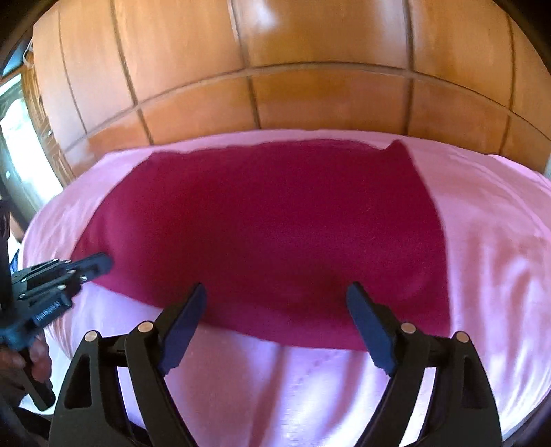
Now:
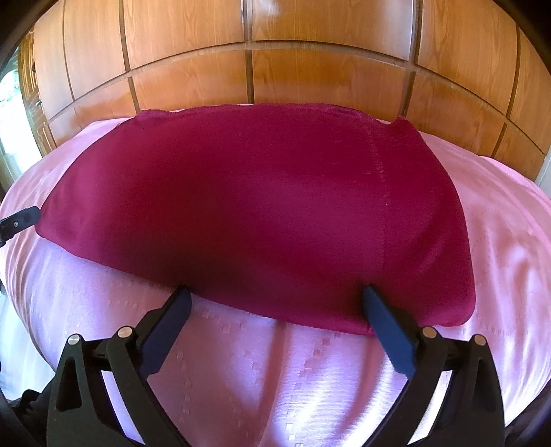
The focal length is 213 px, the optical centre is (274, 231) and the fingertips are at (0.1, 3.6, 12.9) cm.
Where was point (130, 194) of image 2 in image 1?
[154, 239]
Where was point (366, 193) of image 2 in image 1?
[355, 235]
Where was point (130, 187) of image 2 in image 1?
[152, 233]
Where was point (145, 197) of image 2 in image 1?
[167, 243]
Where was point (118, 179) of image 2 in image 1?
[142, 225]
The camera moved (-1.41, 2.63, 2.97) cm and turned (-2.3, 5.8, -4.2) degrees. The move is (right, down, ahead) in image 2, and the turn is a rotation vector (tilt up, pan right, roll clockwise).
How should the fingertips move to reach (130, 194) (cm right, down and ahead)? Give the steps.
Match in image 1: (154, 239)
Lens distortion: too large to triangulate
Estimated depth ~ 14.8 cm
Right of the camera ~ -12.1 cm
Down from the camera ~ -3.1 cm
Offset = (right, down, depth) - fingertips = (-12.1, -3.1, 14.8) - (0.1, 3.6, 12.9) = (-12.2, -6.7, 1.9) cm
Between the fingers? no
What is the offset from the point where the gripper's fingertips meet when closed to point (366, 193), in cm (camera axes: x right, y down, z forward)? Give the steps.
Match in image 1: (355, 235)
Lens distortion: too large to triangulate
Estimated depth ~ 14.0 cm
Right of the camera ~ 6.6 cm
Down from the camera ~ -2.7 cm
Offset = (right, down, depth) - fingertips = (6.6, -2.7, 14.0) - (0.1, 3.6, 12.9) = (6.5, -6.3, 1.1) cm
Between the fingers? no
